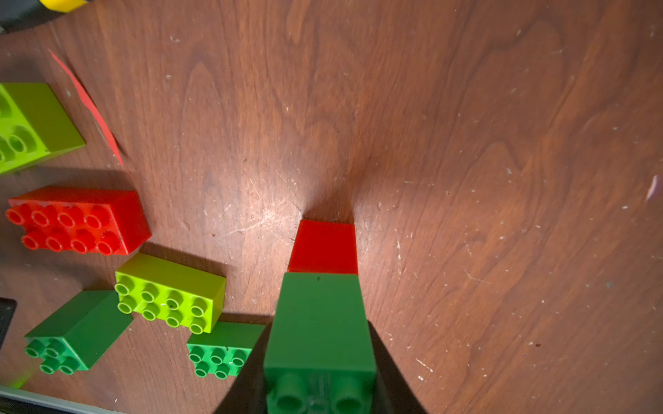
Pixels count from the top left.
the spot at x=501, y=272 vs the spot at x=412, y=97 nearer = the spot at x=412, y=97
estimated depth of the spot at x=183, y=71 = 11 cm
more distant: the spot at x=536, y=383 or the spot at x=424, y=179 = the spot at x=536, y=383
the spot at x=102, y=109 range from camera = 12 cm
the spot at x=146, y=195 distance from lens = 14 cm
